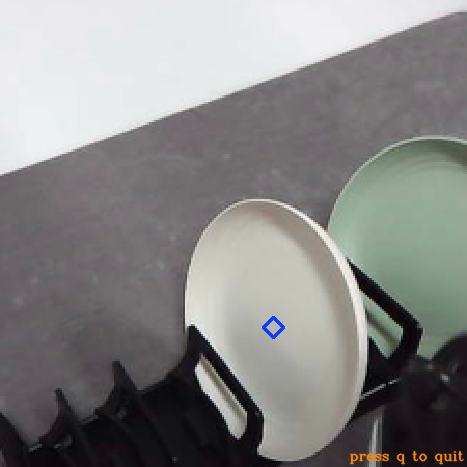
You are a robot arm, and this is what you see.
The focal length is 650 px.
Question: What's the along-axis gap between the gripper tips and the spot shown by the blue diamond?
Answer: 35.6 centimetres

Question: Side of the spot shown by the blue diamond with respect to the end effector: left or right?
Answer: right

